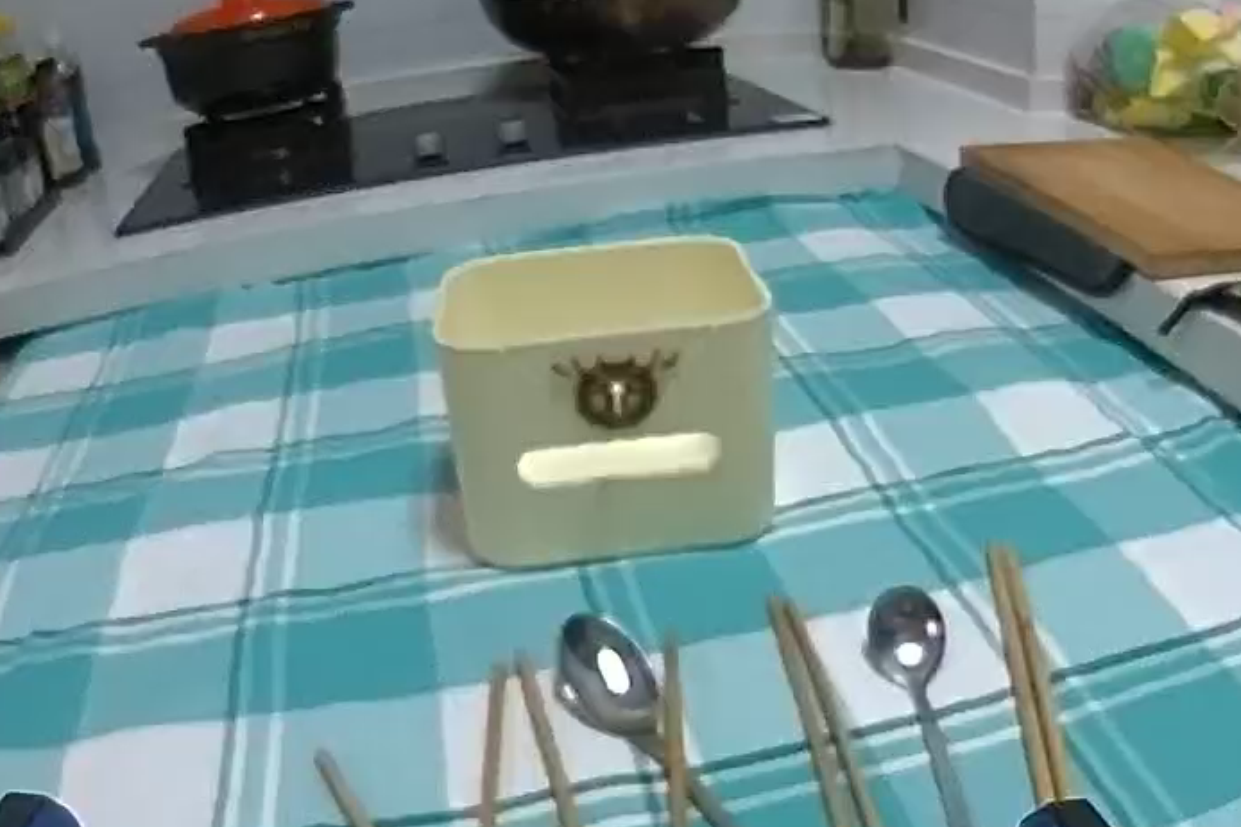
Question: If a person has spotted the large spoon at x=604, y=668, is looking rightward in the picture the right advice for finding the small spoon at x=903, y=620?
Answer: yes

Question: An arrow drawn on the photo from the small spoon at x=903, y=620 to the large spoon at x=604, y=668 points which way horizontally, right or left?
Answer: left

